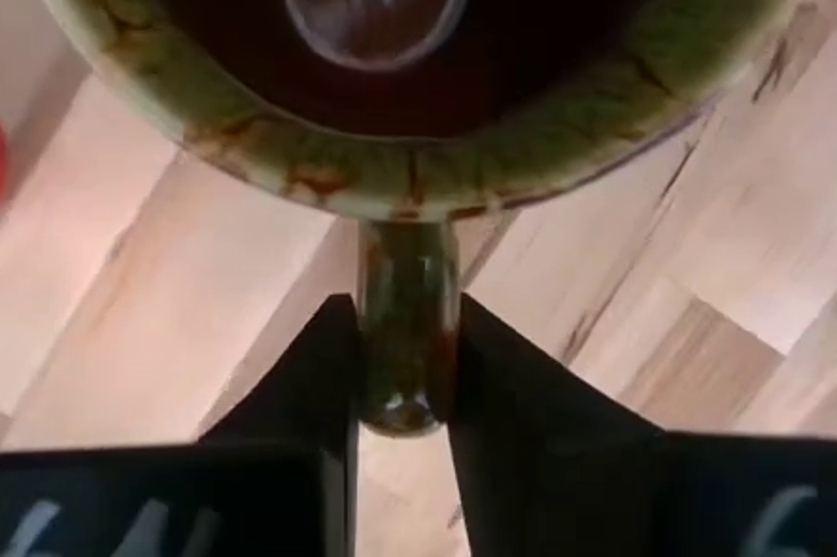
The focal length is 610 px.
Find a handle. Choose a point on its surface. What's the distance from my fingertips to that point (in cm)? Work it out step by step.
Where the fingertips would meet: at (407, 321), depth ~ 10.9 cm
Handle: at (405, 321), depth ~ 8.6 cm
Forward = object depth - fingertip depth = 8.6 - 10.9 = -2.3 cm
Right of the fingertips ~ -0.3 cm
Down from the fingertips ~ -0.4 cm
Straight-line distance = sqrt(forward**2 + right**2 + down**2) = sqrt((-2.3)**2 + (-0.3)**2 + (-0.4)**2) = 2.4 cm
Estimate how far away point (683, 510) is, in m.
0.038
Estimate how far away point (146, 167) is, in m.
0.193
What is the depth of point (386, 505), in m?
0.193
